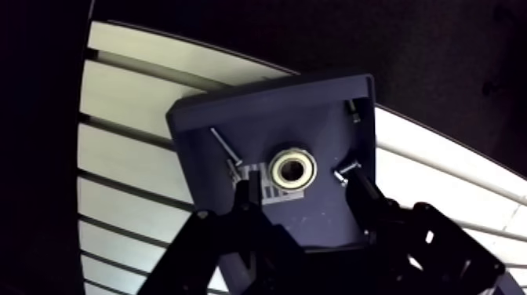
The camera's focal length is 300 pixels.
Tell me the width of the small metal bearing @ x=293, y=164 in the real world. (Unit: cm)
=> 3.2 centimeters.
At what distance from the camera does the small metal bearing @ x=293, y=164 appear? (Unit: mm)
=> 212 millimeters.
